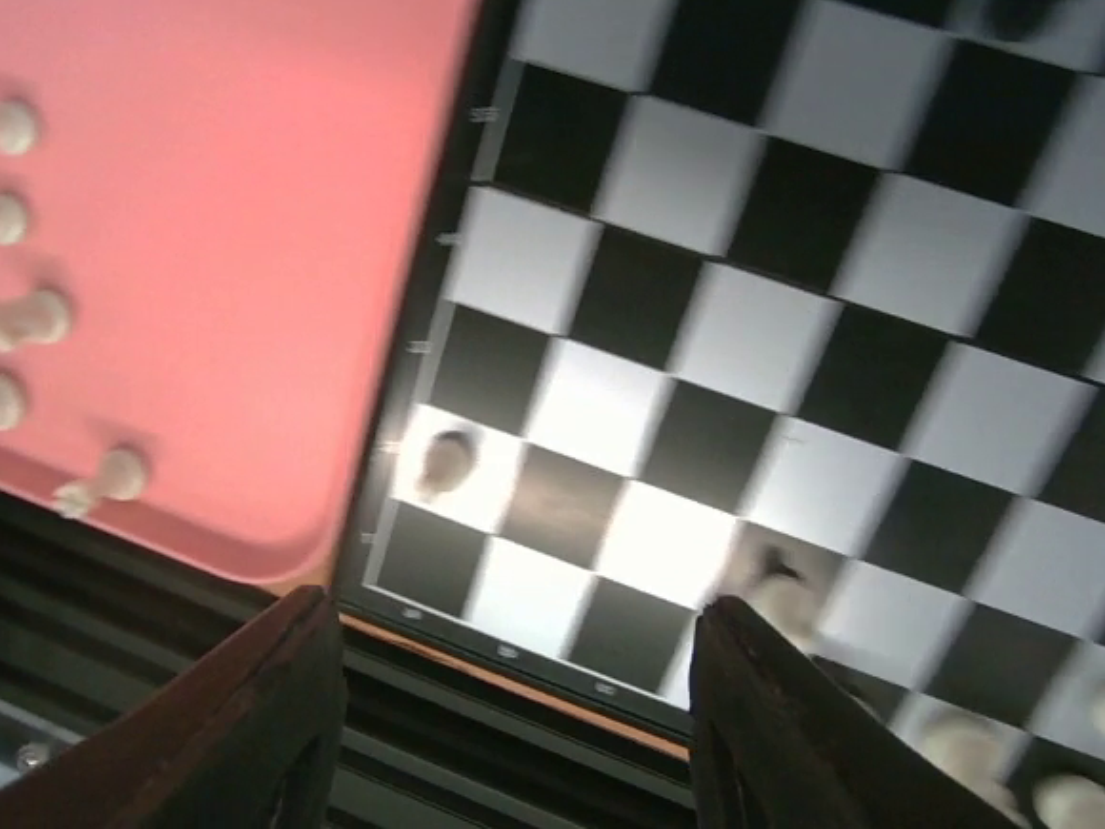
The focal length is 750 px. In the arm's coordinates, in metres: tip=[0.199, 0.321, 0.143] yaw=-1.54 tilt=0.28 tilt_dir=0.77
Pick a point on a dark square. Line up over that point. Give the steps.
Dark square: pixel (995, 109)
Spot straight below the gripper: (606, 396)
Offset right in the image ≈ 0.087 m
Offset up in the image ≈ 0.073 m
Image right, in the arm's axes = (cos(yaw), sin(yaw)) = (cos(-1.54), sin(-1.54)) = (0.031, -1.000)
Image up, in the arm's axes = (-sin(yaw), cos(yaw)) = (1.000, 0.031)
Move = offset right · image right + offset up · image up = 0.087 · (0.031, -1.000) + 0.073 · (1.000, 0.031) = (0.076, -0.085) m
Target = tip + move = (0.199, 0.321) + (0.076, -0.085) = (0.275, 0.236) m
Distance to move = √(0.076² + (-0.085)²) = 0.114 m
Lined up before moving (within 0.02 m)? 0.114 ≥ 0.02, so no
